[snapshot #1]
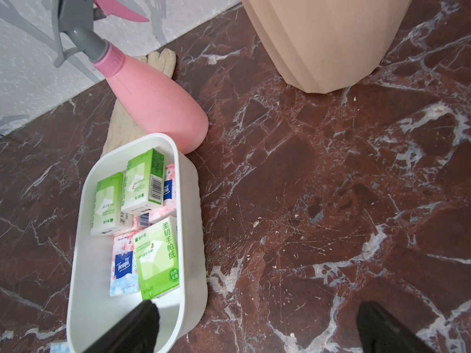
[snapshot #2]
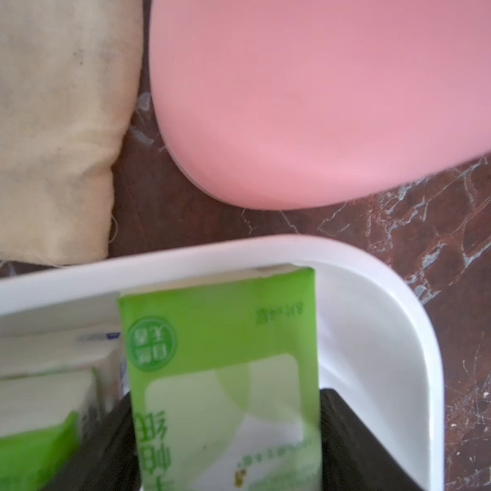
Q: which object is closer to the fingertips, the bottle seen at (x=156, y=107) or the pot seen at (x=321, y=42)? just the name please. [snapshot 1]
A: The pot
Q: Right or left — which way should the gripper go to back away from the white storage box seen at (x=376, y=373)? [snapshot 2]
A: Left
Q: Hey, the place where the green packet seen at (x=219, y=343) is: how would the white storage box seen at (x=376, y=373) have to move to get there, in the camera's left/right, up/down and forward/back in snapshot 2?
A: Left by 5.2 centimeters, up by 1.8 centimeters, back by 2.7 centimeters
